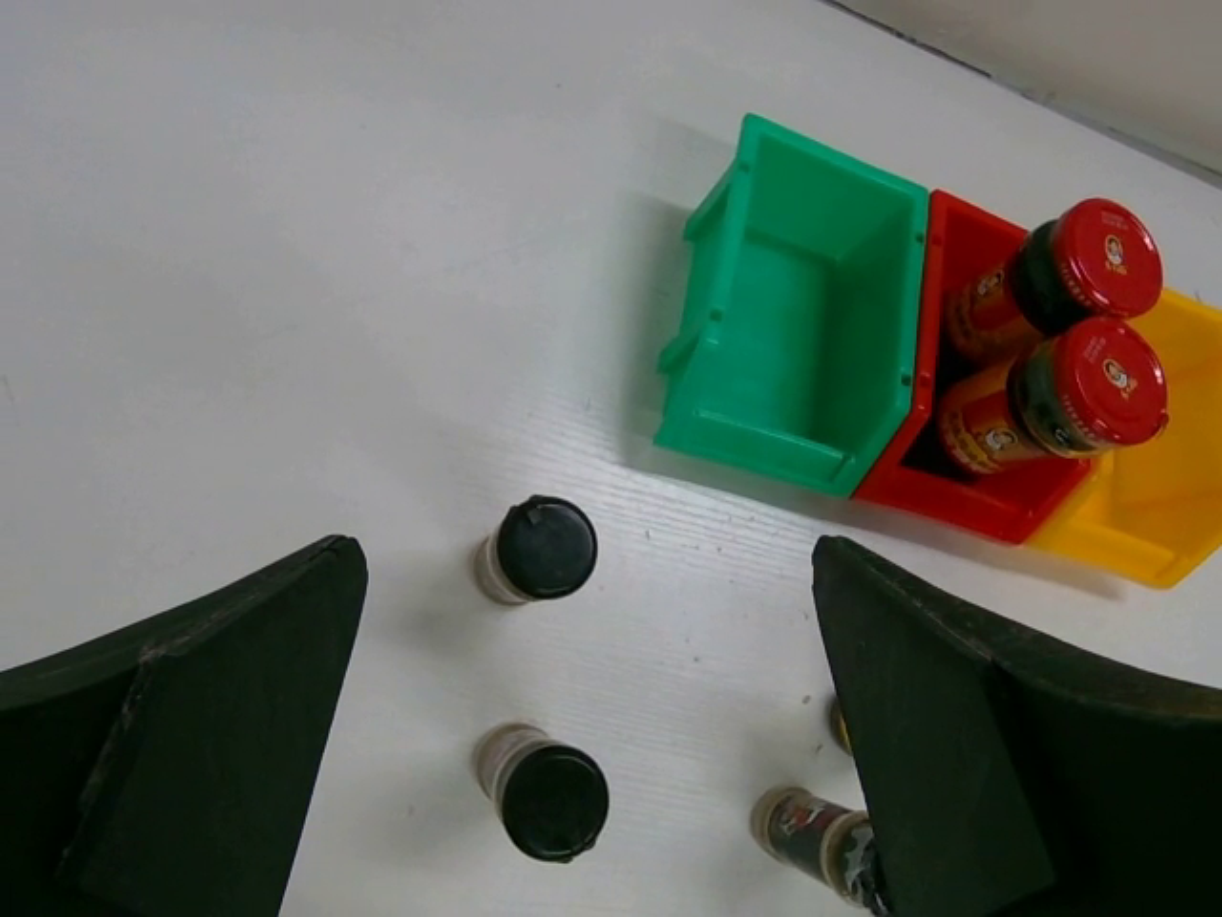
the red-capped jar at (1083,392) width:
57 mm
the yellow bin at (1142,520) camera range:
495 mm
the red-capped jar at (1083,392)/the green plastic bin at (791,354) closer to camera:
the red-capped jar
